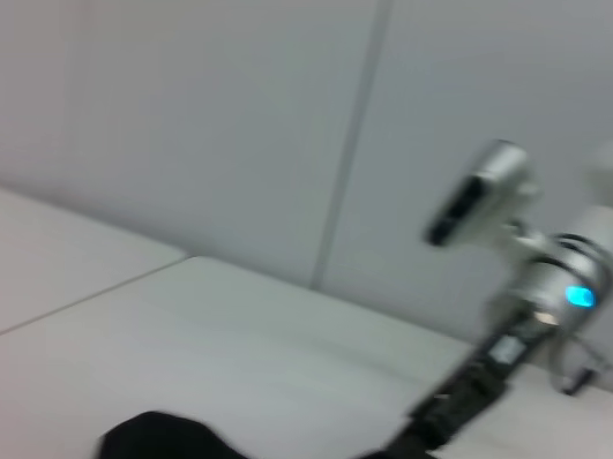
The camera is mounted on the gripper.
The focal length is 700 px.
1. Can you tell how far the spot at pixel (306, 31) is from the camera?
Approximately 0.838 m
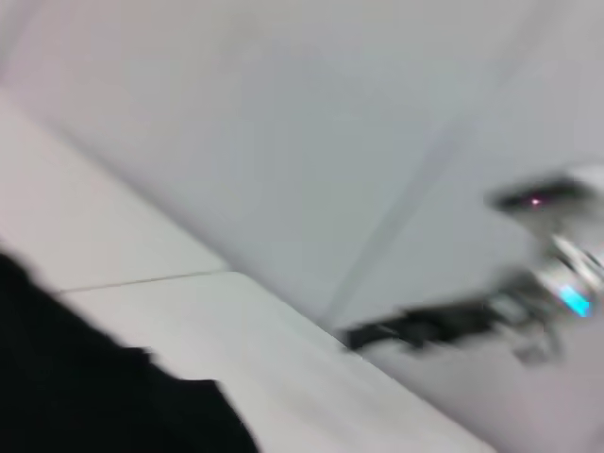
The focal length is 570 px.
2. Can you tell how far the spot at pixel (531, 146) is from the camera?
Approximately 0.754 m
